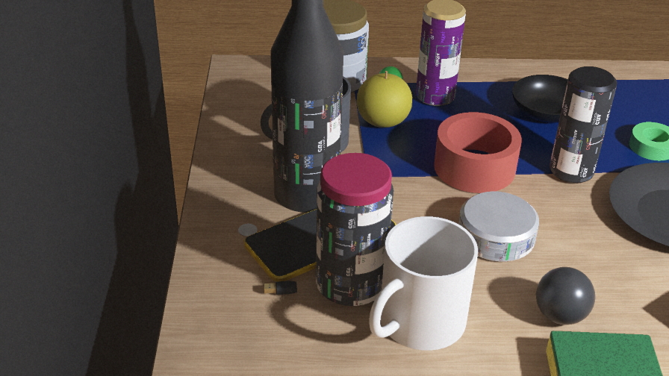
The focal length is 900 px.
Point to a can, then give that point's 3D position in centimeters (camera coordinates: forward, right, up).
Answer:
(582, 124), at (101.6, 28.0, 7.2)

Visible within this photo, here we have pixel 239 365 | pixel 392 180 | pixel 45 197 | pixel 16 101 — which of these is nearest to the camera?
pixel 16 101

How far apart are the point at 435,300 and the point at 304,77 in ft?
0.861

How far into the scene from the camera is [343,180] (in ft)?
2.728

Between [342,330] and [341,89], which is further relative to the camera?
[341,89]

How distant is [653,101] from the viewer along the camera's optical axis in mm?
1218

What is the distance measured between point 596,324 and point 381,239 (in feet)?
0.774

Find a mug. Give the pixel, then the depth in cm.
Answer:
(422, 298), 82.2 cm

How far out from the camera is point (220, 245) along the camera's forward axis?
0.975 m

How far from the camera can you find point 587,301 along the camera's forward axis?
86.3 cm

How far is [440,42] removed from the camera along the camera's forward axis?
1134mm

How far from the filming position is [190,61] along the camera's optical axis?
2.829 m

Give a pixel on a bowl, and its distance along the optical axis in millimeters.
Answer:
[540,96], 1212 millimeters

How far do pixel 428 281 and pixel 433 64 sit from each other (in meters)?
0.425

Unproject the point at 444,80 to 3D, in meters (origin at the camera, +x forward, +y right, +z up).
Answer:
(1.168, 0.143, 0.140)

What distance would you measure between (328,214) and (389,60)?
506 mm

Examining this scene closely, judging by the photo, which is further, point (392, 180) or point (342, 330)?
point (392, 180)

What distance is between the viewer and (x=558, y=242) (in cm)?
99.2

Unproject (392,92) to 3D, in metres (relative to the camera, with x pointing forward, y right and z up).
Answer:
(1.113, 0.071, 0.118)

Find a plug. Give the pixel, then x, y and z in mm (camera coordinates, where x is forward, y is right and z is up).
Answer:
[281,287], at (912, -54, -101)

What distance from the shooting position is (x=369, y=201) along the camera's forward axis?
82.4 cm
